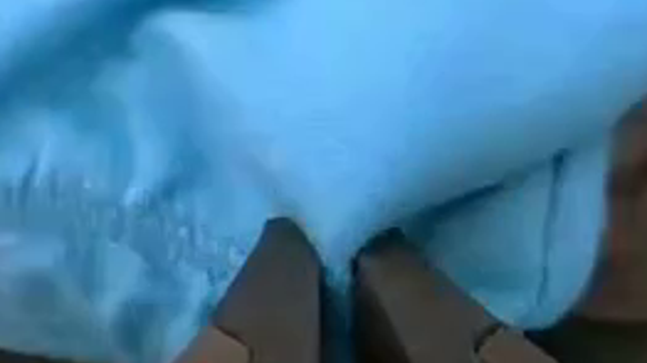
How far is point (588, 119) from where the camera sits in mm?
112

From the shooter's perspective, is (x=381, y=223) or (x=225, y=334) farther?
(x=381, y=223)

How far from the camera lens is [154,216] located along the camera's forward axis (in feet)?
0.386

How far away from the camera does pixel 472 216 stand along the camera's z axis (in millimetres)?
114

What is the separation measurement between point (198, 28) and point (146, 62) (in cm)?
1.0

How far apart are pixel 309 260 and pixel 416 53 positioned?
0.110ft

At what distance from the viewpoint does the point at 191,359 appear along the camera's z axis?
6.8cm

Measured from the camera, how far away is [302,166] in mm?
105

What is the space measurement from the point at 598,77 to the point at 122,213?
0.070 metres

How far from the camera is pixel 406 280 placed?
87 mm

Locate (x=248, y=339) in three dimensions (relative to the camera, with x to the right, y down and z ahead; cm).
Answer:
(-0.7, 1.4, 7.2)

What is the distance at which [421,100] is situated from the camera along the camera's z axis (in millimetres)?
105

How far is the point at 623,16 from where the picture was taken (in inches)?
4.34

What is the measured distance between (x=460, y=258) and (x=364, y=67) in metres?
0.030

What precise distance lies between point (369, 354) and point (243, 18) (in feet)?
0.182

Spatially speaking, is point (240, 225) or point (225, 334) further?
point (240, 225)

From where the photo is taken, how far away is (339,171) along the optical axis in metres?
0.103

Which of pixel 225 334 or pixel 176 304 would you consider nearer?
pixel 225 334

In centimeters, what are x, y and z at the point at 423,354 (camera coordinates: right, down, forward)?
(0.8, 1.5, 7.1)

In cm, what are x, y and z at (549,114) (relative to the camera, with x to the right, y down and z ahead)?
(3.0, -0.9, 10.8)
